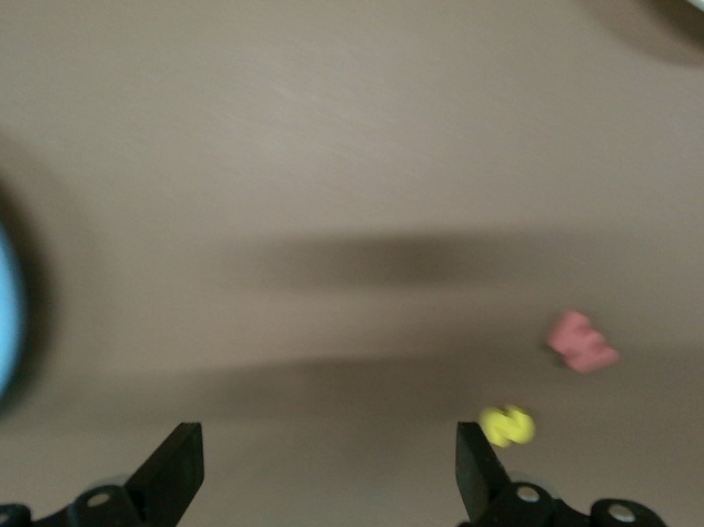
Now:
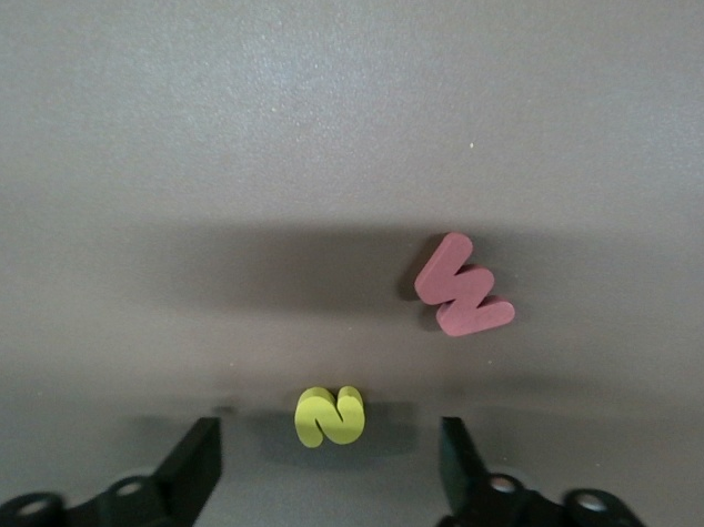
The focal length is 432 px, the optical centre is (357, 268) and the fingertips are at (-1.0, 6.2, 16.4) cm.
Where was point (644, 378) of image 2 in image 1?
out of view
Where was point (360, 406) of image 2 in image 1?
[529, 421]
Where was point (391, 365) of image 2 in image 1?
[539, 390]
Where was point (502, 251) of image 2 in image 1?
[604, 318]
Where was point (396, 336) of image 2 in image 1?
[540, 372]
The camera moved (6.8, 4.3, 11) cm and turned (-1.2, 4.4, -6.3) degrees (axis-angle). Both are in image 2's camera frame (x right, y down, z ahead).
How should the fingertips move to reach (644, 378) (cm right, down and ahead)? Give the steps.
Match in image 1: out of view, so can't triangulate
Depth by eye ≈ 16.0 cm
Right of the camera ≈ 10.8 cm
Down from the camera ≈ 4.1 cm
Offset = (right, down, depth) − fingertips = (10.8, 4.1, 16.0) − (-1.0, 6.2, 16.4) = (11.8, -2.1, -0.4) cm
Between the fingers? no
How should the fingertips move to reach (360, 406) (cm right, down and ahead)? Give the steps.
Match in image 1: (529, 421)
Lens distortion: small
Without the rotation = (529, 421) rotated by (1.2, -4.4, 6.3) degrees = (474, 423)
Parallax in x = 474 − 360 = 114 px
Pixels from centre = 474 − 357 = 117 px
Depth = (focal length × move right − pixels from centre × move ahead) / parallax = (432 × 6.8 − 117 × 11) / 114 = (2937.6 − 1287) / 114 = 1650.6 / 114 = 14.5 cm
Right of the camera = (x − centre x) × depth / focal length = (360 − 357) × 14.5 / 432 = 0.1 cm
Down from the camera = (y − centre y) × depth / focal length = (406 − 268) × 14.5 / 432 = 4.6 cm
Offset = (right, down, depth) − fingertips = (0.1, 4.6, 14.5) − (-1.0, 6.2, 16.4) = (1.1, -1.6, -1.9) cm
Between the fingers? maybe
